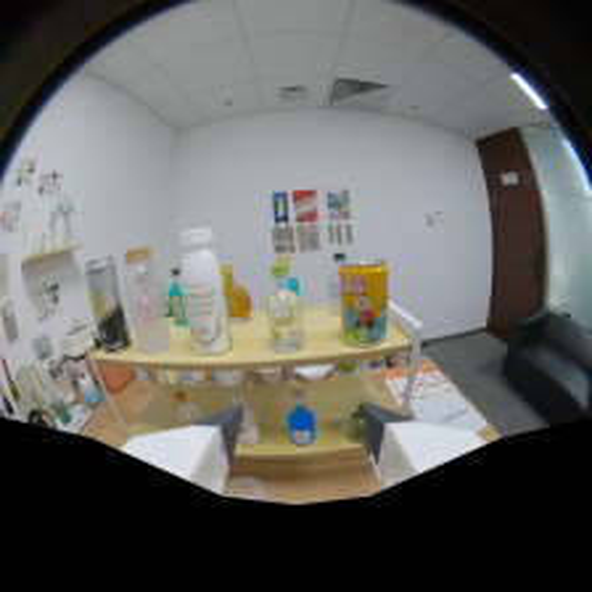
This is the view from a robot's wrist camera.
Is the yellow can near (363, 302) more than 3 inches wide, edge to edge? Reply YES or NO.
NO
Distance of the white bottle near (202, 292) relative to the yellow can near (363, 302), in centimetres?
17.5 centimetres
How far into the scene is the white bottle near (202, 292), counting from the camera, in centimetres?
24.2 centimetres
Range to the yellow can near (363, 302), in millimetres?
237 millimetres
